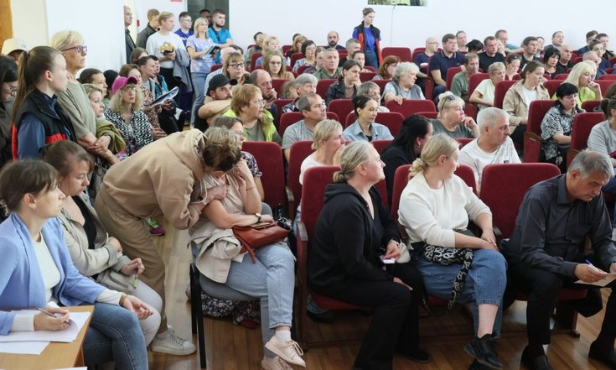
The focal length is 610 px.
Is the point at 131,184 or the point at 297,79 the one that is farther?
the point at 297,79

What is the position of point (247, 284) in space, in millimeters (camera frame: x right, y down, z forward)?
(-295, 488, 2963)

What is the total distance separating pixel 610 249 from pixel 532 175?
615 millimetres

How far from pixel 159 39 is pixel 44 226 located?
6019 mm

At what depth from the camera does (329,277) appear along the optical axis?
2945 mm

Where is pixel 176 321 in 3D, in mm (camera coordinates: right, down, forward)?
(-740, 768, 3406)

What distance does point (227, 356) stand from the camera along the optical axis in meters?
3.08

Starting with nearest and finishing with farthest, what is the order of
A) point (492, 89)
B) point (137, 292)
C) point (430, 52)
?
point (137, 292) < point (492, 89) < point (430, 52)

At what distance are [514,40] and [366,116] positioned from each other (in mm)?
8707

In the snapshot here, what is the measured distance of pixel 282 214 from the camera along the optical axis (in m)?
3.88

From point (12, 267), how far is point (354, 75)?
14.9 ft

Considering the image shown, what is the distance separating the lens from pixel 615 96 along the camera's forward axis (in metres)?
4.80

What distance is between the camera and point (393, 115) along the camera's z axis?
4.99 m

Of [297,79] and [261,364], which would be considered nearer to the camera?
[261,364]

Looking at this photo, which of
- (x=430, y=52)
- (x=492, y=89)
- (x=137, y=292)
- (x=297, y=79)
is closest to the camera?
(x=137, y=292)

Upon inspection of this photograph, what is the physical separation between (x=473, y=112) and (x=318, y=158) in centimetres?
382

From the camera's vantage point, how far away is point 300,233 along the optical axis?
3.03 m

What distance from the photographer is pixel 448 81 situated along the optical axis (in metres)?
8.16

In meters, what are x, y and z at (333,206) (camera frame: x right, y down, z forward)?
(0.12, 0.10, 2.91)

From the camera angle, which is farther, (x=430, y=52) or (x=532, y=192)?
(x=430, y=52)

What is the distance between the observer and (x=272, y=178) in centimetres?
397

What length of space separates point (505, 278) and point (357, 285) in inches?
28.9

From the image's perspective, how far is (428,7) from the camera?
11836mm
